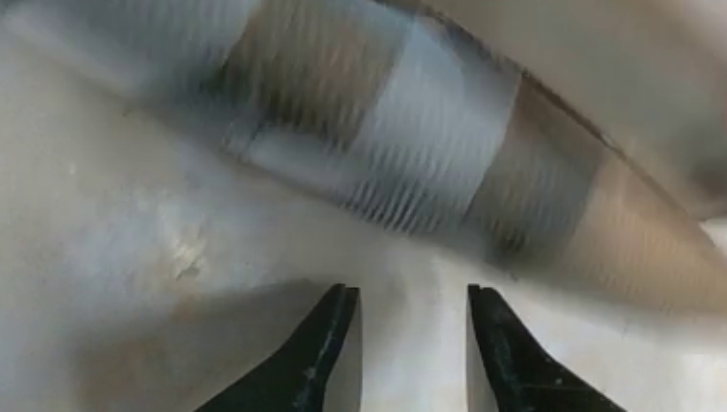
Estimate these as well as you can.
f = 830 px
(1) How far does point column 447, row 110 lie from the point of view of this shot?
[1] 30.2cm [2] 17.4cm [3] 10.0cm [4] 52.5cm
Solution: [3]
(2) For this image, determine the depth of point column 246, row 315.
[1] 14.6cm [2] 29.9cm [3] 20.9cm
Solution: [1]
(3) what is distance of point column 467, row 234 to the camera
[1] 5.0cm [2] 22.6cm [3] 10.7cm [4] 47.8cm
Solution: [3]
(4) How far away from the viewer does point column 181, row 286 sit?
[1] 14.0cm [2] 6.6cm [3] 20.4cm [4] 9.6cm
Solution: [1]
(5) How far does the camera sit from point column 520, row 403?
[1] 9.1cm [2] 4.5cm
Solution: [1]
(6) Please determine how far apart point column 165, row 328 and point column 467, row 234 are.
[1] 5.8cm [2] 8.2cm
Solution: [1]
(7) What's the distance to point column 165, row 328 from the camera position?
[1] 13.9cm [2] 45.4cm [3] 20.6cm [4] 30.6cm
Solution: [1]
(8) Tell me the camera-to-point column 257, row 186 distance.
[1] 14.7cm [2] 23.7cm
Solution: [1]
